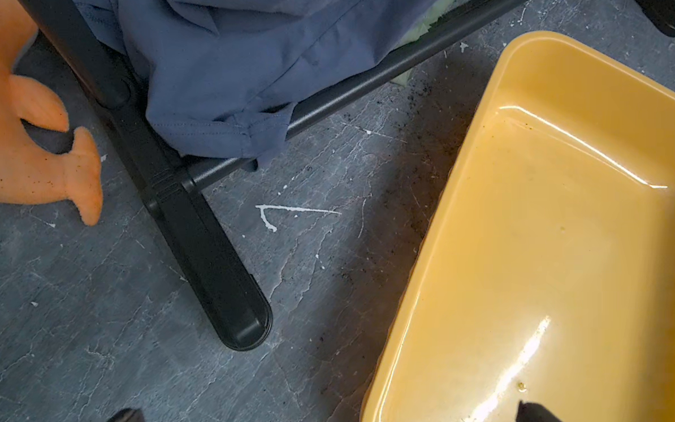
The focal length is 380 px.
Input: Less than 23cm between the lens and pixel (529, 71)?
Output: Nope
Input: Less than 9cm between the lens and pixel (69, 55)?
Output: Nope
Input: Less than 70cm between the lens and pixel (341, 161)?
Output: Yep
